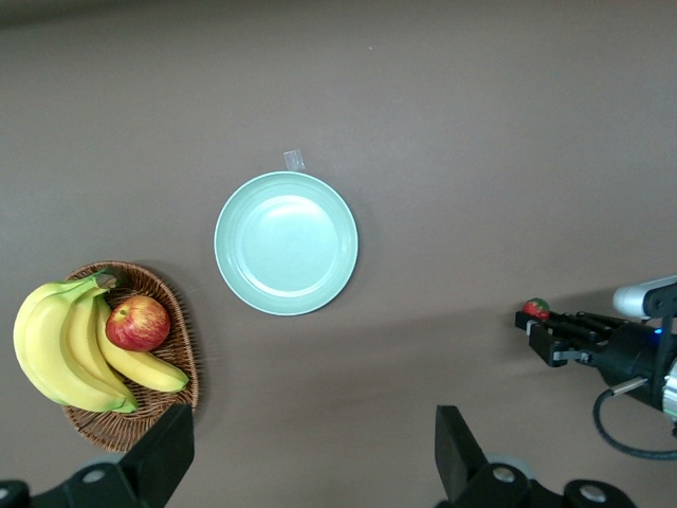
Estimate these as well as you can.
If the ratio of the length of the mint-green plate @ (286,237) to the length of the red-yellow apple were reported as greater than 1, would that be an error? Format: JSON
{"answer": "no"}

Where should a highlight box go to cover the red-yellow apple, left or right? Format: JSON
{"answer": "left"}

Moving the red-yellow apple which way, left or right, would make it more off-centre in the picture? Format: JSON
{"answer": "left"}

